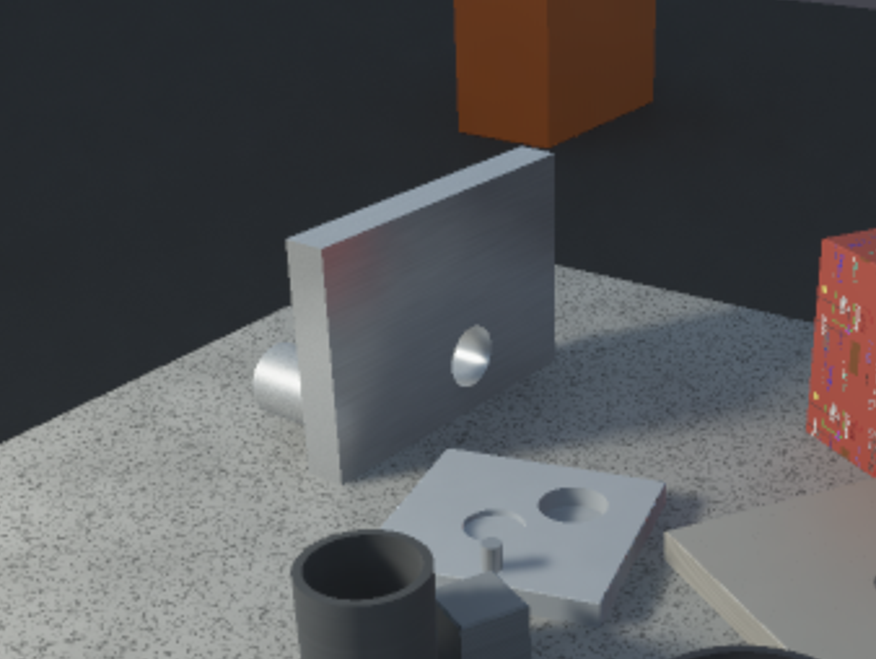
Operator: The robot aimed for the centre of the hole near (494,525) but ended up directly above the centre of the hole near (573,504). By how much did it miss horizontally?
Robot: 41 mm
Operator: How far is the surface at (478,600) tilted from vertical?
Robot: 90°
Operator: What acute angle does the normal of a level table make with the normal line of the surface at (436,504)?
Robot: 0°
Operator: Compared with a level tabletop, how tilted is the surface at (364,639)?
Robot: 90°
